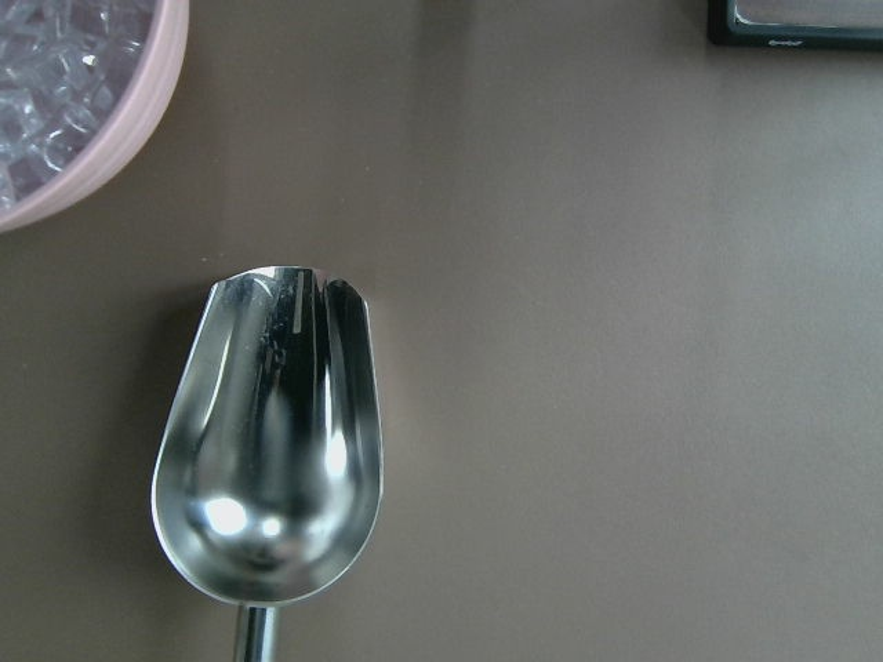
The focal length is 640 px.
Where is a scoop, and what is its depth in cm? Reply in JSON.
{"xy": [268, 476], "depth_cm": 29.0}
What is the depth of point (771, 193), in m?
0.33
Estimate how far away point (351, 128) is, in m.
0.31
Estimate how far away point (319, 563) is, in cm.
28.8
